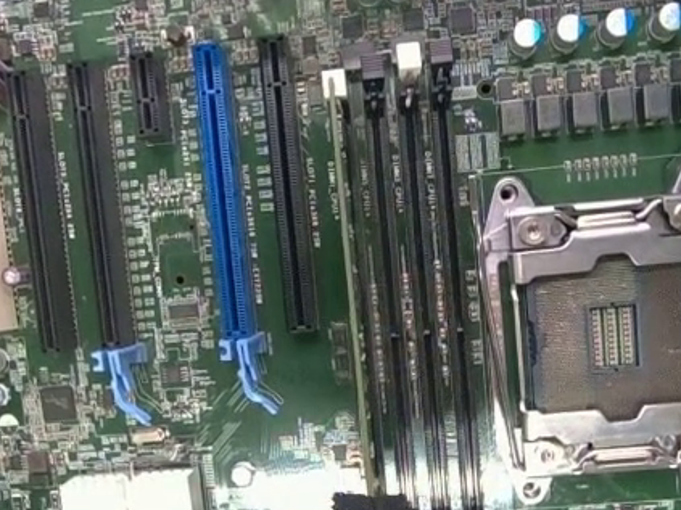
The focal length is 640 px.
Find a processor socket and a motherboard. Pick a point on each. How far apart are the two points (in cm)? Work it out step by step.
Processor socket: pixel (617, 335), depth: about 19.4 cm
Motherboard: pixel (338, 211), depth: about 20.1 cm
Difference across the image: about 9.4 cm
Depth difference = 20.1 - 19.4 = 0.7 cm
Straight-line distance = sqrt(difference across the image^2 + depth difference^2) = sqrt(9.4^2 + 0.7^2) = 9.4 cm
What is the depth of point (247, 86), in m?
0.200
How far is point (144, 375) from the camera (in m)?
0.211
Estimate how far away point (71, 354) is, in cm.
21.3
